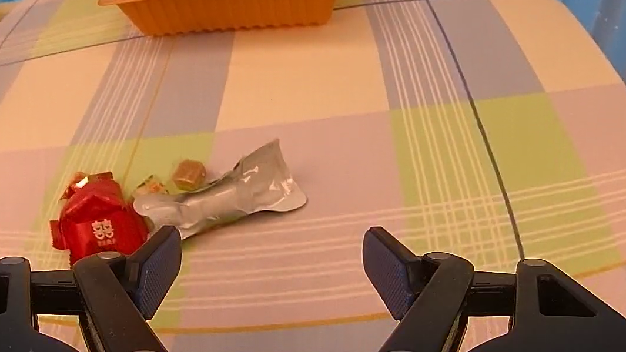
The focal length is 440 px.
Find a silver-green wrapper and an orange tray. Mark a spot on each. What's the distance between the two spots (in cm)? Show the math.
Silver-green wrapper: at (238, 196), depth ~ 29.0 cm
Orange tray: at (238, 5), depth ~ 43.2 cm
Difference in the image plane ~ 17.0 cm
Depth difference = 43.2 - 29.0 = 14.2 cm
Straight-line distance = sqrt(difference in the image plane**2 + depth difference**2) = sqrt(17.0**2 + 14.2**2) = 22.2 cm
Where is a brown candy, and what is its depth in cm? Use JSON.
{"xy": [188, 173], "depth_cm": 32.2}
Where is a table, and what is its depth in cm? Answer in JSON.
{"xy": [449, 88], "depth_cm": 35.7}
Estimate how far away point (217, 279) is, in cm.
26.8
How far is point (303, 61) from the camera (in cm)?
41.5
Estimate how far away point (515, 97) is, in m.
0.335
